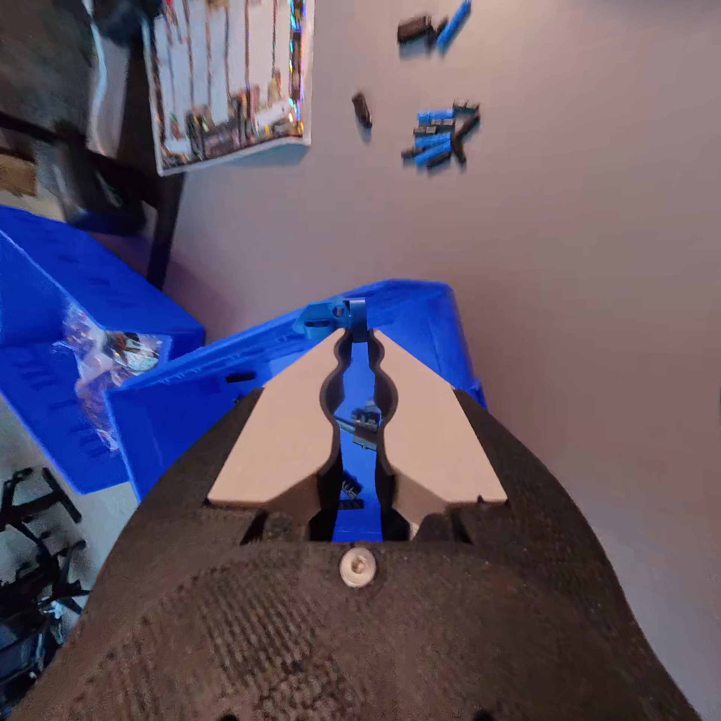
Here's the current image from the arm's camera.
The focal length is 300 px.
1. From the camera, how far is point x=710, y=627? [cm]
19 centimetres
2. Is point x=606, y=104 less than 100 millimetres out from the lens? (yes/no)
no
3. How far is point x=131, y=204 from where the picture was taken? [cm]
34 centimetres
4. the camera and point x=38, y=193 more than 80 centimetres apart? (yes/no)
yes
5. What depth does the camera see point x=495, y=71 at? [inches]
7 inches
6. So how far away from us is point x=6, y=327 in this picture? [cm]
41 centimetres
